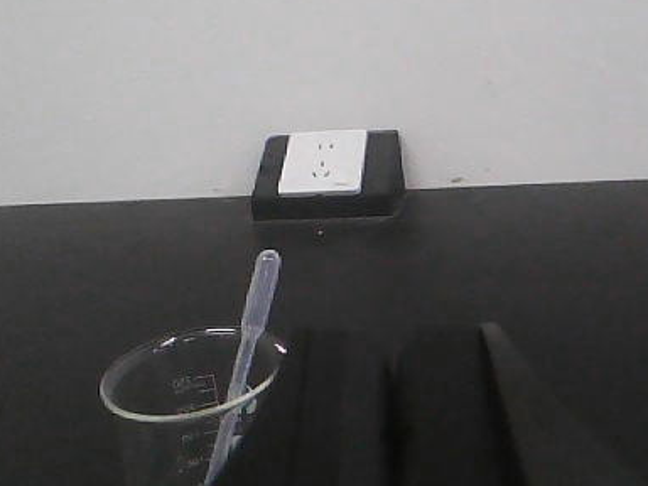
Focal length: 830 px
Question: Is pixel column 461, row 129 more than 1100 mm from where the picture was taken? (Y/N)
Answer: N

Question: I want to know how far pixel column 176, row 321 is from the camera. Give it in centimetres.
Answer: 64.0

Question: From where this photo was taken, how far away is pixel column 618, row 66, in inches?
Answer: 31.3

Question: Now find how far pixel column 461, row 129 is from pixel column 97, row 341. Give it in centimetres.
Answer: 42.5

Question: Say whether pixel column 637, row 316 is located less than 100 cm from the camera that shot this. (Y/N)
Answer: Y

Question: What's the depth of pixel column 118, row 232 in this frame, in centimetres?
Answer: 86.4

